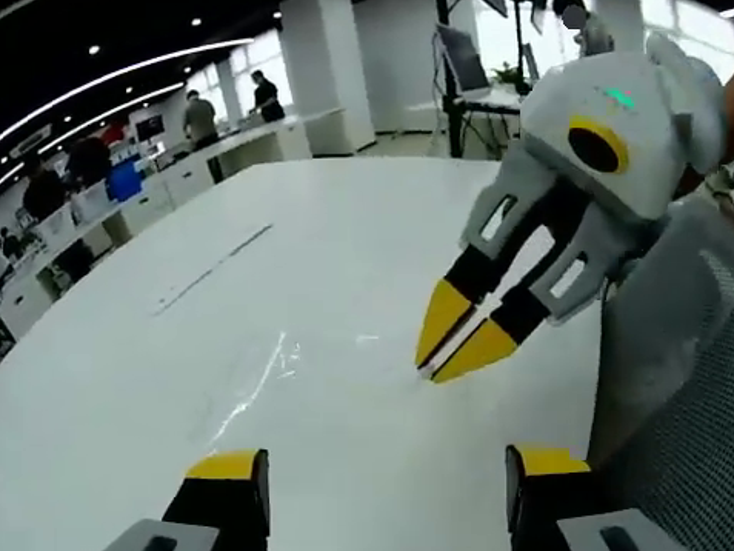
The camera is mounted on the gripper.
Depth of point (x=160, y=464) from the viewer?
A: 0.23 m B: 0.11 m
A: 0.23 m
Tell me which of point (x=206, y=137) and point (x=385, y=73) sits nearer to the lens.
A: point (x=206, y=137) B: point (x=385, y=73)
A: point (x=206, y=137)
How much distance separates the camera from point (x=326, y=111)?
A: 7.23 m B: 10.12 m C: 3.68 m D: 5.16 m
C: 3.68 m
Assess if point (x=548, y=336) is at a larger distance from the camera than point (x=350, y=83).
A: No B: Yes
A: No
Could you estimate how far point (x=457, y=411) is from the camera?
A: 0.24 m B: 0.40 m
A: 0.24 m
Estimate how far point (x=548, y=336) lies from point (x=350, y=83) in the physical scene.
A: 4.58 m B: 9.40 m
A: 4.58 m
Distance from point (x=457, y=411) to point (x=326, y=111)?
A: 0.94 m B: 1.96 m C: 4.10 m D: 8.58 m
C: 4.10 m
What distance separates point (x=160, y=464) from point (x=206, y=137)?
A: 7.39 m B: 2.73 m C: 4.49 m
C: 4.49 m
